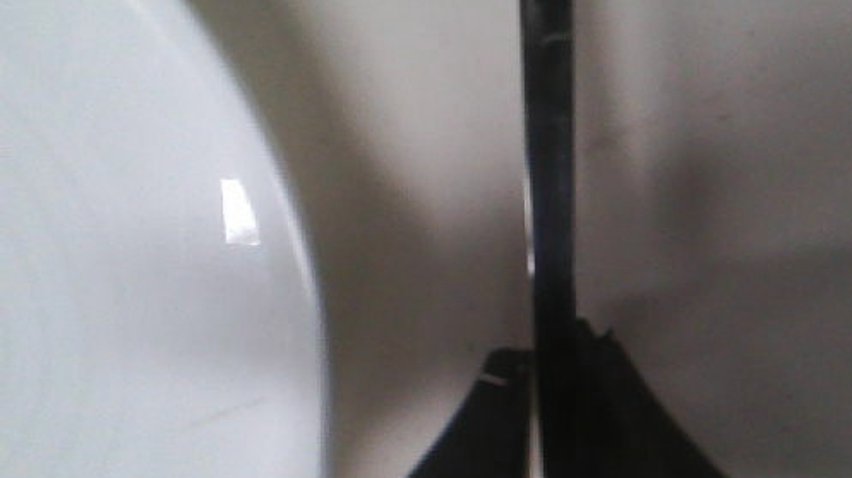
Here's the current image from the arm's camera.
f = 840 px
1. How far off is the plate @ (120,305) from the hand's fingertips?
Something like 73 millimetres.
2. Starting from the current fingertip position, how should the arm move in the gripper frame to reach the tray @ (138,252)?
It's 66 millimetres left, 14 millimetres up and 22 millimetres forward.
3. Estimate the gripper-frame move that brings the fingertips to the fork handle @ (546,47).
The TCP reaches the fork handle @ (546,47) after a tool-frame translation of 3 millimetres left, 46 millimetres up and 22 millimetres forward.
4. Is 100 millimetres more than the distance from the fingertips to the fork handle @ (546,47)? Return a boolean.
true
